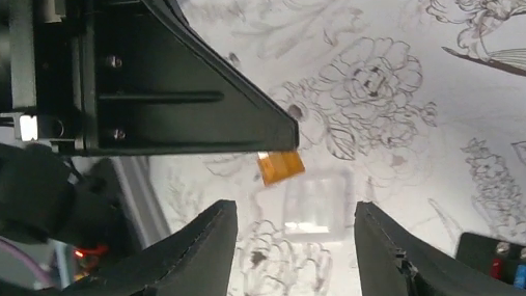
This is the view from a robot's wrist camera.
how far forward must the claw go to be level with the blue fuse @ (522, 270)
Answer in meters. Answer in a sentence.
Only counting the approach direction, the blue fuse @ (522, 270) is forward of the fingertip plane by 0.027 m.
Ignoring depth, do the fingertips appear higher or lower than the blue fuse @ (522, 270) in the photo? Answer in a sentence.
The fingertips are higher in the photo.
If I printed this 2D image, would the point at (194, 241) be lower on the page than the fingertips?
Yes.
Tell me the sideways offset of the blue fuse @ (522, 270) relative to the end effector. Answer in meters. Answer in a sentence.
Measured sideways from the fingers, the position of the blue fuse @ (522, 270) is 0.142 m to the right.
